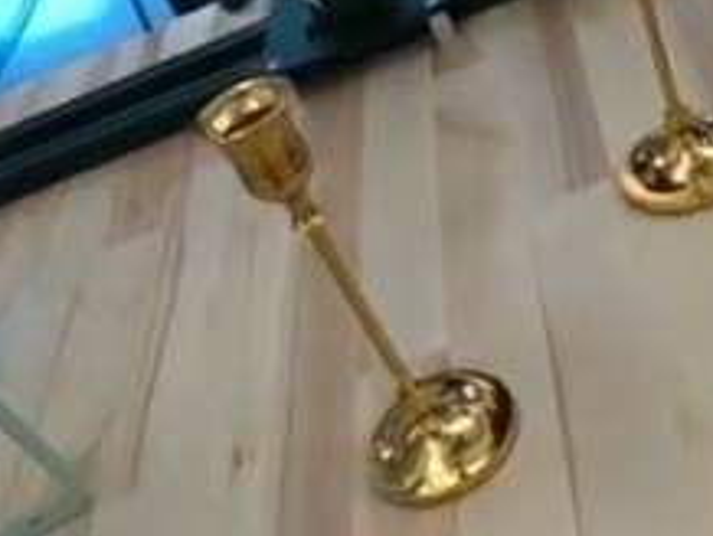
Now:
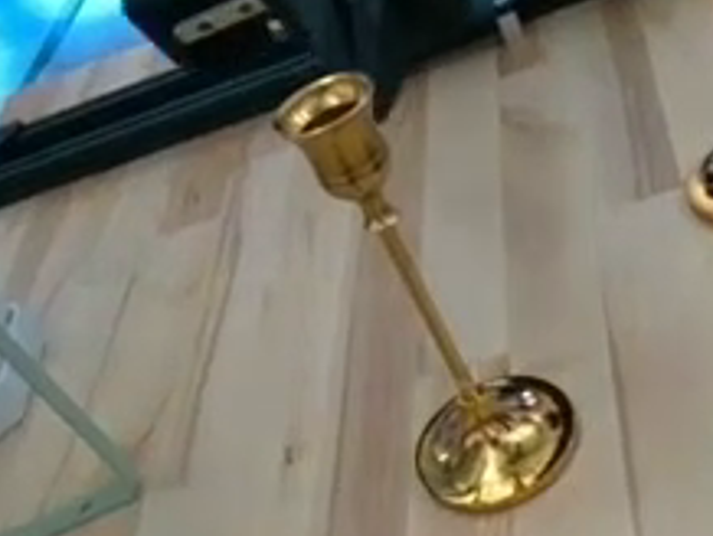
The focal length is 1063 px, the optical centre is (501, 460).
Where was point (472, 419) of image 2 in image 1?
[413, 414]
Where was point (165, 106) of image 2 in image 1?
[102, 121]
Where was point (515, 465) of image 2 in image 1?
[457, 455]
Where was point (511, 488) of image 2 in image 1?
[455, 478]
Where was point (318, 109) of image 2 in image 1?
[239, 113]
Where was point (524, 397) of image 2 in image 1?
[465, 390]
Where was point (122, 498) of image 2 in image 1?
[73, 511]
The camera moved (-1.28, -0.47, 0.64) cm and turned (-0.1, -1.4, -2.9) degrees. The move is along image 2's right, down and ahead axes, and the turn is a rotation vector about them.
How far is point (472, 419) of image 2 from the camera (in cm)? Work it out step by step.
Match in image 1: (413, 414)
Lens distortion: small
Without the rotation = (413, 414) rotated by (0.1, 1.4, 2.9) degrees = (442, 408)
Disparity in x = 442 - 472 = -30 px
Pixels from centre = 442 - 501 = -59 px
Depth = (focal length * move right - pixels from centre * move ahead) / disparity = (1063 * (-1.28) - (-59) * 0.64) / (-30) = (-1360.64 - (-37.76)) / (-30) = -1322.88 / (-30) = 44.1 cm
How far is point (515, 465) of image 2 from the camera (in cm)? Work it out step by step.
Match in image 1: (457, 455)
Lens distortion: small
Without the rotation = (457, 455) rotated by (0.1, 1.4, 2.9) degrees = (483, 452)
Disparity in x = 483 - 515 = -32 px
Pixels from centre = 483 - 501 = -18 px
Depth = (focal length * move right - pixels from centre * move ahead) / disparity = (1063 * (-1.28) - (-18) * 0.64) / (-32) = (-1360.64 - (-11.52)) / (-32) = -1349.12 / (-32) = 42.2 cm
